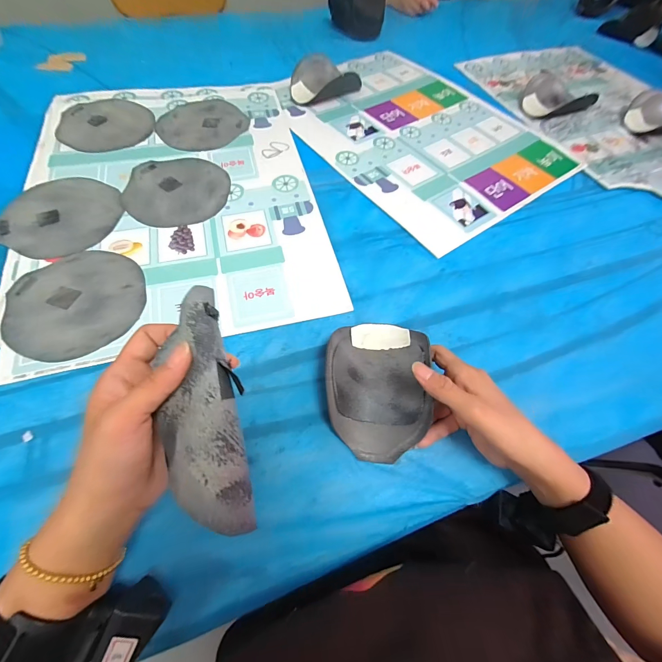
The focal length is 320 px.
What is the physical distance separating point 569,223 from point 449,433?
424mm

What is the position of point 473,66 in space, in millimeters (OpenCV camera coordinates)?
(341, -633, 774)

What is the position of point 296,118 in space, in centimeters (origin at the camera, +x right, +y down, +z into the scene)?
(-6.5, -39.6, 60.2)

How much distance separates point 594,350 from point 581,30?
1.117 metres

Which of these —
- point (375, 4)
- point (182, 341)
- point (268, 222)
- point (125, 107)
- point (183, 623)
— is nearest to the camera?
point (182, 341)

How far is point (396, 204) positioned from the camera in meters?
0.500

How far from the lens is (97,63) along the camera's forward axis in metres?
0.698

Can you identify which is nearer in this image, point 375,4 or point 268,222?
point 268,222

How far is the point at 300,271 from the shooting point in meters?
0.425

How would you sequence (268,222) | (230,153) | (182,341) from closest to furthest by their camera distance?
(182,341)
(268,222)
(230,153)

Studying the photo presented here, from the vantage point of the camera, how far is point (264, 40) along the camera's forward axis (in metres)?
0.820

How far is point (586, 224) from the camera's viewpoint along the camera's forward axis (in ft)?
1.687

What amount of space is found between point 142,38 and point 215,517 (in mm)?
1115

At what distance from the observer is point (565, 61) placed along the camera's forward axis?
827 millimetres

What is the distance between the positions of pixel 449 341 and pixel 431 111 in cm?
53.1

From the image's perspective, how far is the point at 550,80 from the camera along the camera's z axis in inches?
26.76

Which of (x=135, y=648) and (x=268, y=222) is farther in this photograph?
(x=268, y=222)

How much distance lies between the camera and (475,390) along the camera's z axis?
28.3 cm

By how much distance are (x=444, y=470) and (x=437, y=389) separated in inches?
3.63

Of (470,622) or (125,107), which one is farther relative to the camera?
(125,107)

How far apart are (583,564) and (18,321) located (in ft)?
2.039

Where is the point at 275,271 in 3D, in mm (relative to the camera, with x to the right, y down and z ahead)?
(-73, -78, 424)

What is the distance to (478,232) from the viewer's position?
480 mm
